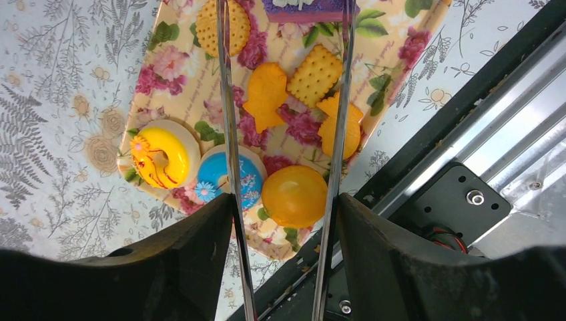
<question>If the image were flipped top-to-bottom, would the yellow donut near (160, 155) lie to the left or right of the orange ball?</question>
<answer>Left.</answer>
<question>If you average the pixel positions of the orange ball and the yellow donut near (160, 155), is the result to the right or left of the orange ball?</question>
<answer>Left.</answer>
